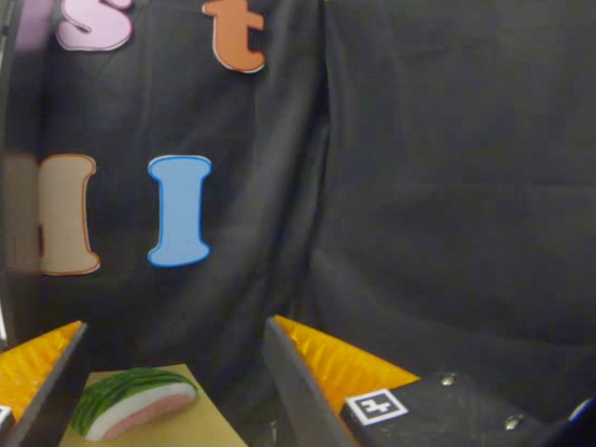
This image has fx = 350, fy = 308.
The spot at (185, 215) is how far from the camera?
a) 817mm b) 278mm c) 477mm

a

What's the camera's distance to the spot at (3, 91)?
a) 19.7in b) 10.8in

b

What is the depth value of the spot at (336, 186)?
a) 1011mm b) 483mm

a

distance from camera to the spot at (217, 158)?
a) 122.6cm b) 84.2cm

b

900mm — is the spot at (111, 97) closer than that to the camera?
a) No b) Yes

b

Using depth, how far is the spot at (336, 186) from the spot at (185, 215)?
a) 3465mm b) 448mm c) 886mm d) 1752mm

b

